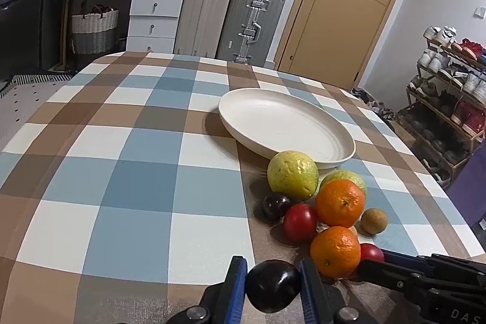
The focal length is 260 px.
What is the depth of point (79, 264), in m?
0.14
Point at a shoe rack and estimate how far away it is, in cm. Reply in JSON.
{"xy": [458, 104], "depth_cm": 120.0}
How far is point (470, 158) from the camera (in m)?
1.15
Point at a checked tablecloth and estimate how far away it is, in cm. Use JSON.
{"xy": [114, 187], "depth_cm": 20.1}
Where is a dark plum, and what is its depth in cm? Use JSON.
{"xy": [274, 287], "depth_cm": 11.0}
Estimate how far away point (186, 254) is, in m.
0.18
